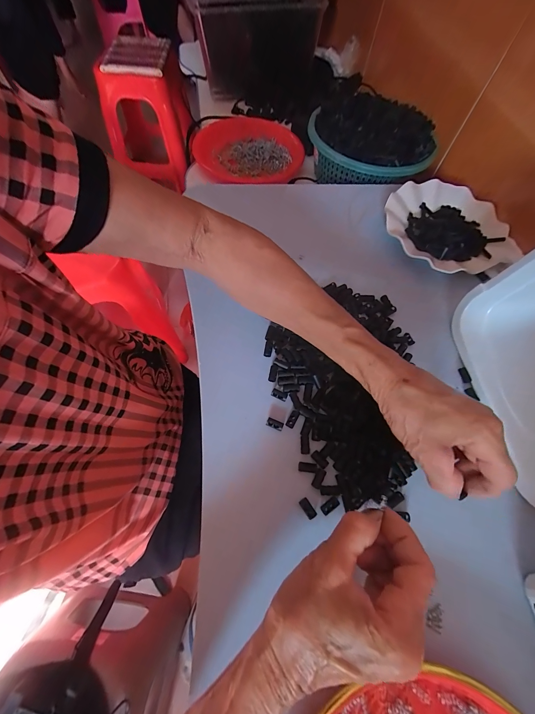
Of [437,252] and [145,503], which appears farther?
[437,252]

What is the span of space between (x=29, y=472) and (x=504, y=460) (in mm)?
341

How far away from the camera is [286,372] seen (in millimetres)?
318

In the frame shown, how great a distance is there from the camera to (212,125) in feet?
2.386

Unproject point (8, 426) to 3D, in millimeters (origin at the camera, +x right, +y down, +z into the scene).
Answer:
(-160, 43, 171)

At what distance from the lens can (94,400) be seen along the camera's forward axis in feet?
0.767

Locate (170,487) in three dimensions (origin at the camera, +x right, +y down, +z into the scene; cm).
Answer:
(-13.1, 17.8, 37.5)

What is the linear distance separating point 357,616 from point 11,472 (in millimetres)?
234

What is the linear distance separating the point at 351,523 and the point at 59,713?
663 millimetres

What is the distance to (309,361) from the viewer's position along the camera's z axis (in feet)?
1.065

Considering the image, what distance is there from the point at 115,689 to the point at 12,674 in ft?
0.583

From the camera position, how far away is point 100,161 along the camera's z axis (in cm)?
18.6

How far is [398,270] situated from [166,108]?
1.483m

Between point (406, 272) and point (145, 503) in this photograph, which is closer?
point (145, 503)

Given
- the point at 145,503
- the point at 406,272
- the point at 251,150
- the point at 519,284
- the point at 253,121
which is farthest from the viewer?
the point at 253,121

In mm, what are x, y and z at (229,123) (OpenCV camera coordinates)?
(-99, -603, 712)

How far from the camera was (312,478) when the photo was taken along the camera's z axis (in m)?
0.274

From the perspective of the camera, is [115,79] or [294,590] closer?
[294,590]

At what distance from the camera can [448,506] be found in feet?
0.936

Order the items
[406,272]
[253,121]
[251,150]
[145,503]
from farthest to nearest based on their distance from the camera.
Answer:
1. [253,121]
2. [251,150]
3. [406,272]
4. [145,503]

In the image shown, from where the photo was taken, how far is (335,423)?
29.9cm

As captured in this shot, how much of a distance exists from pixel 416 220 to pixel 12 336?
1.652 feet

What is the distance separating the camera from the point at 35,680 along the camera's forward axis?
459 millimetres
